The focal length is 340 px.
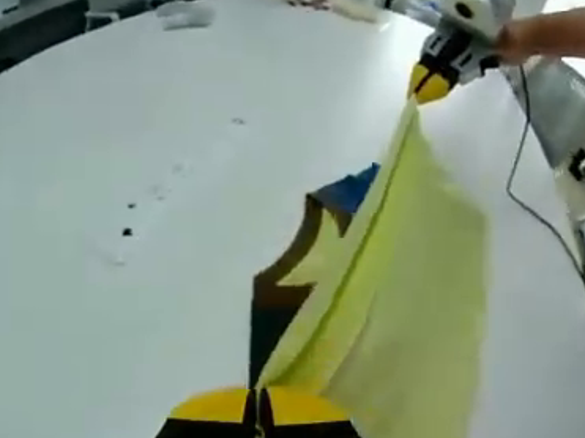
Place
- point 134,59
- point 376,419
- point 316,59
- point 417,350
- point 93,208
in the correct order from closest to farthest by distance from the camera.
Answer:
point 376,419, point 417,350, point 93,208, point 134,59, point 316,59

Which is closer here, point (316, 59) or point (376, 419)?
point (376, 419)

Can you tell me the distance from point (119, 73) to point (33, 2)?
1714mm

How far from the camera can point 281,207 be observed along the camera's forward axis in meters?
0.341

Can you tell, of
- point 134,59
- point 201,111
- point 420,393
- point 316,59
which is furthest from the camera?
point 316,59

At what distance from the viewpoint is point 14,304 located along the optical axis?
0.666 feet

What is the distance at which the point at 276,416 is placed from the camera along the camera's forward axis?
8.1 cm

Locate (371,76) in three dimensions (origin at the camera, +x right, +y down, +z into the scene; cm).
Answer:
(17.4, -30.8, 66.6)

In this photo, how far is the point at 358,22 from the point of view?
1078 millimetres

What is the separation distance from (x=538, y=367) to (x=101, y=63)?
0.821 meters

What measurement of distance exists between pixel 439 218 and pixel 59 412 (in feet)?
1.372

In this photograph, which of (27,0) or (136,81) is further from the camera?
(27,0)

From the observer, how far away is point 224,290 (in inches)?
10.38

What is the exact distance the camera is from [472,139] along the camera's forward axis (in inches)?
22.75

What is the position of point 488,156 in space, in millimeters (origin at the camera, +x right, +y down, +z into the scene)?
(370, -121, 549)

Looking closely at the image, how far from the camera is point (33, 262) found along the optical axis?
0.768 ft

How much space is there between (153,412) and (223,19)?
92.9 centimetres

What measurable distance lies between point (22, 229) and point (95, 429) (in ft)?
0.691

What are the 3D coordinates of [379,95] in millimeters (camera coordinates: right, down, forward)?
(169, -239, 602)

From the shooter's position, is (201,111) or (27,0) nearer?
(201,111)

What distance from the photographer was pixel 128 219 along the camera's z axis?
11.44 inches

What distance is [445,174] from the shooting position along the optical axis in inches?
18.00

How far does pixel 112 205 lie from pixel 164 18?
676 millimetres
